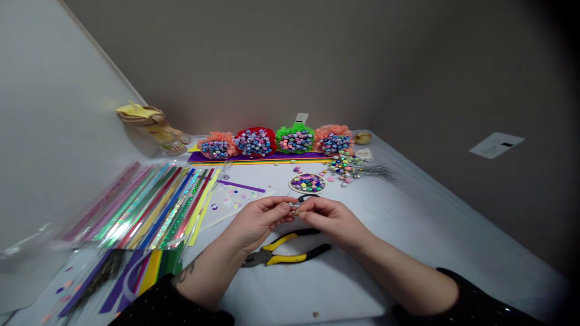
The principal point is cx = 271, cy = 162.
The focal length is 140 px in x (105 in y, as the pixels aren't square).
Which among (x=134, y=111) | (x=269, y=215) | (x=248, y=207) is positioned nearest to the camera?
(x=269, y=215)

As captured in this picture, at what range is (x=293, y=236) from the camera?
26.2 cm

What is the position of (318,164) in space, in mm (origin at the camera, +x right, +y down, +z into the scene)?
(139, 7, 420)

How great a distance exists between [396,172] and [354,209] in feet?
0.681

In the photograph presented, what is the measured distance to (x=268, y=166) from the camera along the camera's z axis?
1.370 feet

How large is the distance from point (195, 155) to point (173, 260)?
0.332m

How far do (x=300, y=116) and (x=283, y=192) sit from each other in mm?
359

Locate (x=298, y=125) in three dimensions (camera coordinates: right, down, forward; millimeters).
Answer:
(78, -145, 416)

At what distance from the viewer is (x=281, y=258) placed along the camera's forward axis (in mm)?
234

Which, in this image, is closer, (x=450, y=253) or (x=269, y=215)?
(x=269, y=215)

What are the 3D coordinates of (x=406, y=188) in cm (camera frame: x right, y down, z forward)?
(34.0, 8.5, 35.8)

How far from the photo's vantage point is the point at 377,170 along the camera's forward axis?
39.6 cm

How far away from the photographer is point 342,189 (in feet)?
1.163

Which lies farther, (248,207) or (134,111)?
(134,111)

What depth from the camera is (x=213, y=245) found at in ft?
0.652

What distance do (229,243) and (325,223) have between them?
0.134 metres

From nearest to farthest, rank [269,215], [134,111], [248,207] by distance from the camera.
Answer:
[269,215]
[248,207]
[134,111]

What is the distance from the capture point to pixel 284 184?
1.207 feet

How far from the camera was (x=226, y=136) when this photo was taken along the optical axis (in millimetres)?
403

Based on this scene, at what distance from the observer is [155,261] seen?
243 mm

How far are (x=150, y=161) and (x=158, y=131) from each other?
14.6cm

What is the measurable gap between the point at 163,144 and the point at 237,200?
12.83 inches
